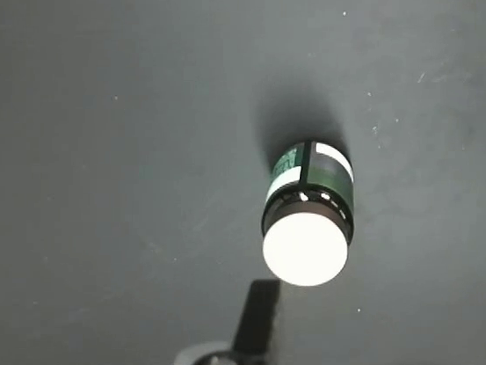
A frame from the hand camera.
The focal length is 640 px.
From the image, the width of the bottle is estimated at 61 mm.
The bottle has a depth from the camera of 449 mm.
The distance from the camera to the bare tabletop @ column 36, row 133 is 499 mm.
